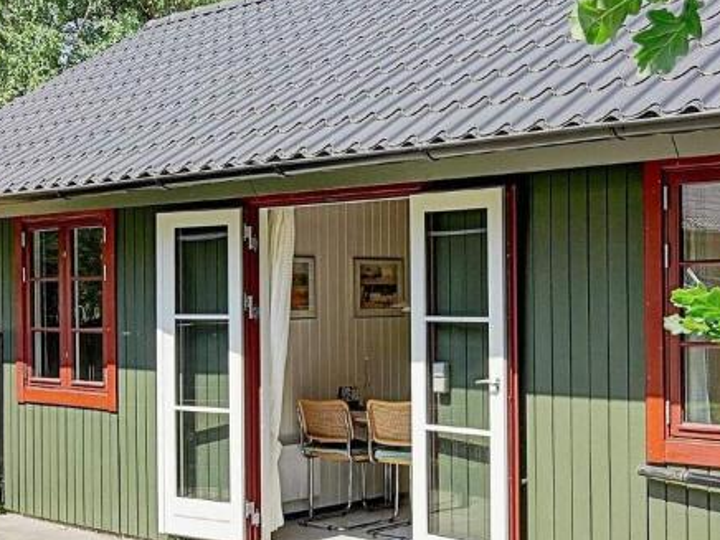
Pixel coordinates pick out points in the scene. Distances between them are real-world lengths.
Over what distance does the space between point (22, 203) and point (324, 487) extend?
3.20m

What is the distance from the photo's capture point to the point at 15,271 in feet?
34.4

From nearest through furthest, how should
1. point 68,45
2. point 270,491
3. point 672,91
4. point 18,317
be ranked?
1. point 672,91
2. point 270,491
3. point 18,317
4. point 68,45

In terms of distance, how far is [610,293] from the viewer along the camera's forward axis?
21.6 feet

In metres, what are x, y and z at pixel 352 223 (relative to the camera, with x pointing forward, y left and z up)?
(11.15, 0.06, 0.38)

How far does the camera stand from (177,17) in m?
13.2

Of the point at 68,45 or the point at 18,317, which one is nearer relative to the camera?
the point at 18,317

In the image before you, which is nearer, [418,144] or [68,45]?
[418,144]

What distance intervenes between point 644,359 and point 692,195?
817mm

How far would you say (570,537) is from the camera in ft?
22.0

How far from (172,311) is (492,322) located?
2.77 metres

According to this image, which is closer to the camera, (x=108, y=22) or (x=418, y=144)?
(x=418, y=144)

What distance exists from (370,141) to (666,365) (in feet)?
6.40

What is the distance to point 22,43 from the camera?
608 inches

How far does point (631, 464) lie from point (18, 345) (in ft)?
18.7

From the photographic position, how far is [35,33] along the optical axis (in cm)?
1543

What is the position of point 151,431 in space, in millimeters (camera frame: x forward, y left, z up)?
(9219, 1465, -1138)

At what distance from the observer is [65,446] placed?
32.8 feet

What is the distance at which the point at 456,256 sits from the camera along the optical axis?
7270 mm

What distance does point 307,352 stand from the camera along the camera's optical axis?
10789 mm

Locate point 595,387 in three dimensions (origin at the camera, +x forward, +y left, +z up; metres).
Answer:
(6.63, -1.19, -0.59)

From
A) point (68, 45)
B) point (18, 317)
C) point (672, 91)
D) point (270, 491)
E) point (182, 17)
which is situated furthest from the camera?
point (68, 45)

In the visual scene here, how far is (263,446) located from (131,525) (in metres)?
1.50
